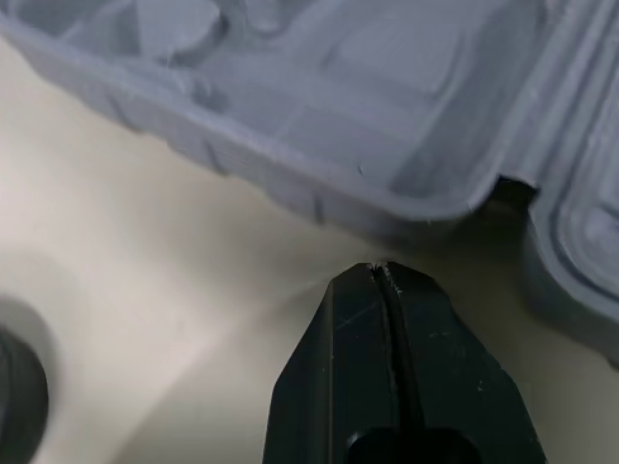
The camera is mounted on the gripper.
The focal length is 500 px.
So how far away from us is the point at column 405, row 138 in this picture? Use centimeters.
Around 10.6 centimeters.
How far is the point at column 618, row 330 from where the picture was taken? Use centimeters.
The depth is 7.5 centimeters.
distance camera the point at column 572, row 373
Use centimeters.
Roughly 8.5 centimeters.
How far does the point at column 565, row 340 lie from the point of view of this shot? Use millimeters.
Somewhere near 88 millimeters.
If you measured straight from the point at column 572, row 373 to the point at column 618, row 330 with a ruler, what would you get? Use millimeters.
14 millimeters
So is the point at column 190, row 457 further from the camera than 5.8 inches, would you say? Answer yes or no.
No.
